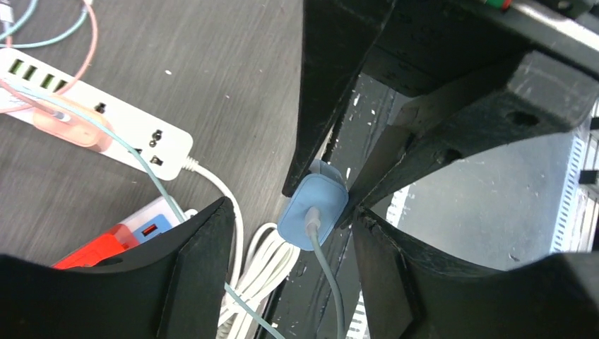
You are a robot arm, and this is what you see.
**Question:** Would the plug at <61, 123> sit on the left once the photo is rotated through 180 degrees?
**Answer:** No

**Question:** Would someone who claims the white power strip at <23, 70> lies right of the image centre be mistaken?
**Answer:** Yes

